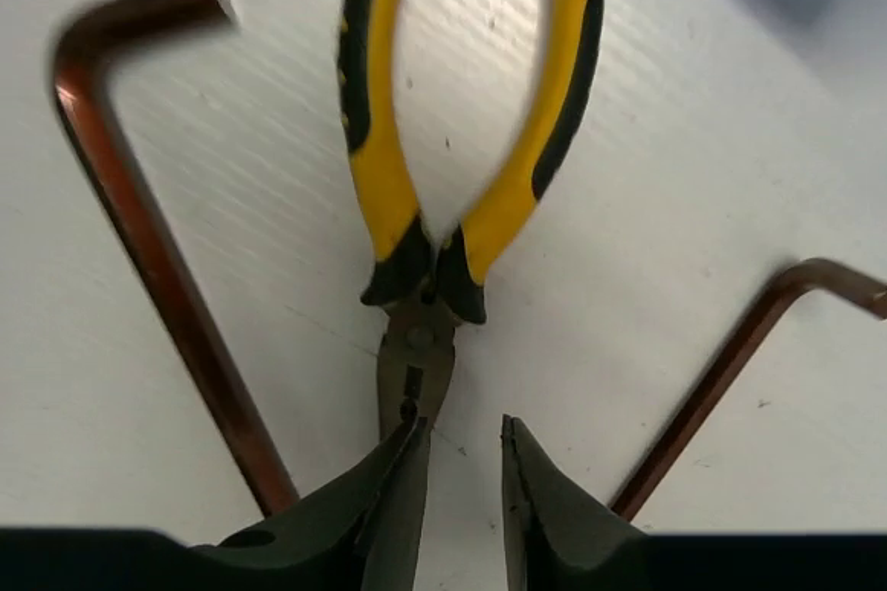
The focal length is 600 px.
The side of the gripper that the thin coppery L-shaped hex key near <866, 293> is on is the right.
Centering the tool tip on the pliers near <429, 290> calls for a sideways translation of 10 mm left.
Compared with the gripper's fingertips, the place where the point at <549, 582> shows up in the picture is lower.
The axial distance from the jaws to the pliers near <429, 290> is 34 mm.
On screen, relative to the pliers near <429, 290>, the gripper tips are lower.
